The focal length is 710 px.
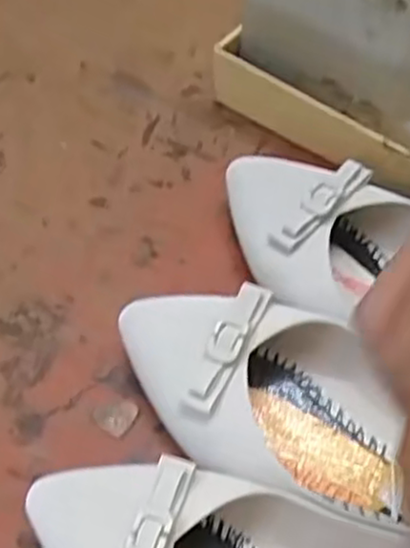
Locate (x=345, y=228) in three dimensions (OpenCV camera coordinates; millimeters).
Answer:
(78, -23, 409)

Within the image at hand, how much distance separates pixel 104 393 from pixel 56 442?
0.035 metres

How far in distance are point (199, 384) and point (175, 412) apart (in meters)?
0.019

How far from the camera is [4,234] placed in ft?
1.378

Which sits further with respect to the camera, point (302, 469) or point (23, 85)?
point (23, 85)

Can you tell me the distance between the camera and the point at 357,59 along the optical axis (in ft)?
1.330

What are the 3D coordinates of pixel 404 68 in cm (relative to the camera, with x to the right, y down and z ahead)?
(10.1, -10.1, 39.0)

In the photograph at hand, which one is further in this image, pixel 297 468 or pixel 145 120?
pixel 145 120

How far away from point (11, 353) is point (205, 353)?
0.112 metres

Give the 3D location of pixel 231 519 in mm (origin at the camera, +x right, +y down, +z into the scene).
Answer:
(12, 109, 304)

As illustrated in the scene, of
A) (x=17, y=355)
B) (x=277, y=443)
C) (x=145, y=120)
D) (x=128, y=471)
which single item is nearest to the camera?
(x=128, y=471)

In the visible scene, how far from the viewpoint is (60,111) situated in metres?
0.477

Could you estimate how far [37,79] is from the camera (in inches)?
19.44

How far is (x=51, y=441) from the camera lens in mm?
340

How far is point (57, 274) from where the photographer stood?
400 millimetres

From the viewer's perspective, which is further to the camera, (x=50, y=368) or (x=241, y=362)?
(x=50, y=368)

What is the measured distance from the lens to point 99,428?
34.4cm

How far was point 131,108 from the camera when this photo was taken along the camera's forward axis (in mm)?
478

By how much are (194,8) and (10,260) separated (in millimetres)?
233

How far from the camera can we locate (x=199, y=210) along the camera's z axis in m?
0.426

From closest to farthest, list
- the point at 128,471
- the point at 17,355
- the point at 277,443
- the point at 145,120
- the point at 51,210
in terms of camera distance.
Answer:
1. the point at 128,471
2. the point at 277,443
3. the point at 17,355
4. the point at 51,210
5. the point at 145,120

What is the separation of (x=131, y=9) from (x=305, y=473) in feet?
1.198

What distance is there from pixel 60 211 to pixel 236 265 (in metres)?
0.110
